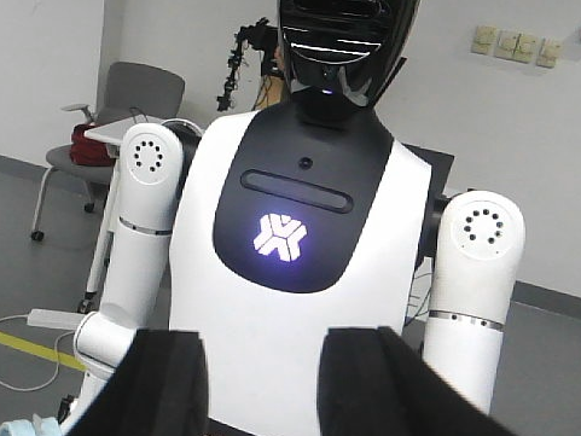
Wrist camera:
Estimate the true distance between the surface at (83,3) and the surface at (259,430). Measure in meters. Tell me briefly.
Measured in 3D, the distance from the surface at (83,3) to the surface at (259,430) is 3.322 meters.

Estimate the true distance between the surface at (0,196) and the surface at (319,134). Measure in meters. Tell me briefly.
Measured in 3D, the distance from the surface at (0,196) to the surface at (319,134) is 3.356 meters.

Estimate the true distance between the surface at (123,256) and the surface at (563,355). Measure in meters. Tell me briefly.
Measured in 3D, the distance from the surface at (123,256) to the surface at (563,355) is 2.814 meters.

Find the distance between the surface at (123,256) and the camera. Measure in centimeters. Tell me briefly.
Along the camera's viewing axis, the surface at (123,256) is 84.8 centimeters out.

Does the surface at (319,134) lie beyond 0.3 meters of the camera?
Yes

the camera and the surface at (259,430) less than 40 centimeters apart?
No

